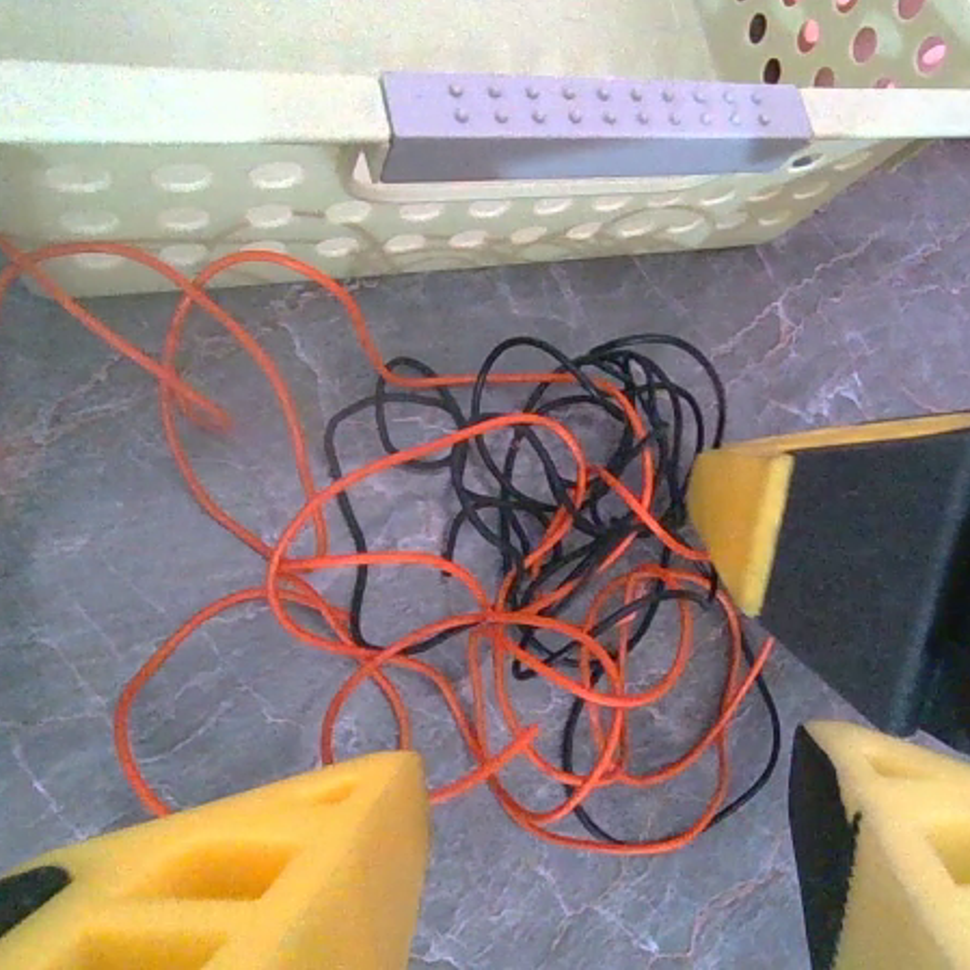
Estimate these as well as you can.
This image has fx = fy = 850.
(1) Suppose a fan blew on the yellow basket at (163, 93) from the side that faces away from the centre of the picture. Which way would it get pushed, left or right?
Solution: right
(2) If a hand at the photo's centre reaches for the yellow basket at (163, 93), does it go right or left?
Solution: left
